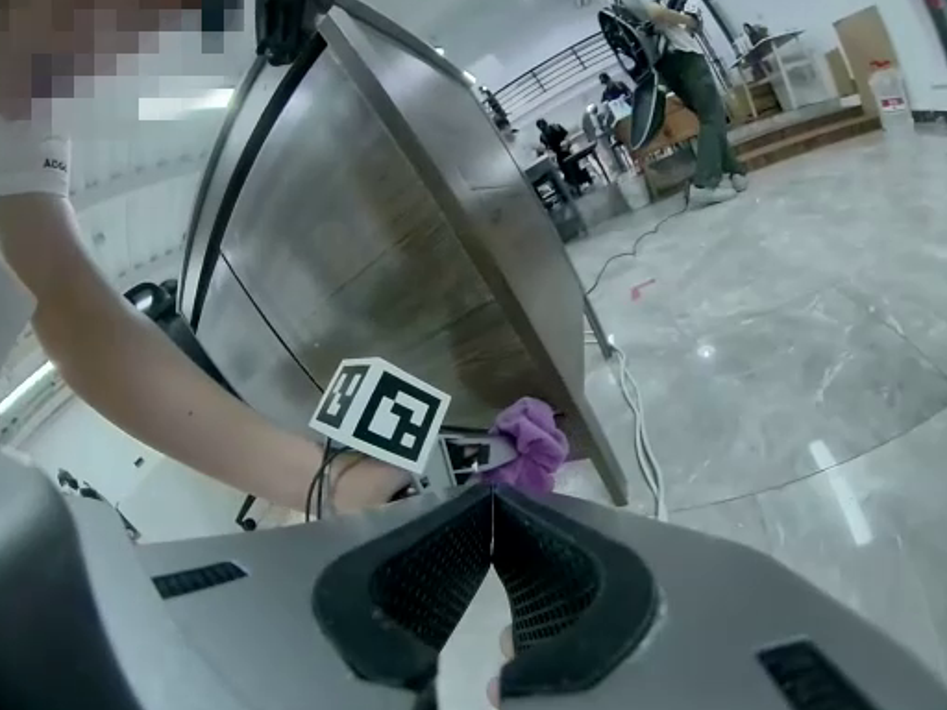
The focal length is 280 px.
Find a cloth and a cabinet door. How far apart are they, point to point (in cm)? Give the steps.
Cloth: at (531, 440), depth ≈ 27.7 cm
Cabinet door: at (400, 230), depth ≈ 24.5 cm
Gap across the image ≈ 24.0 cm
Depth gap = 27.7 - 24.5 = 3.2 cm
Distance = sqrt(gap across the image^2 + depth gap^2) = sqrt(24.0^2 + 3.2^2) = 24.2 cm
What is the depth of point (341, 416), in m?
0.17
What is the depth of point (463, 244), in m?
0.24
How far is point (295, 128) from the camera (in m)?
0.21
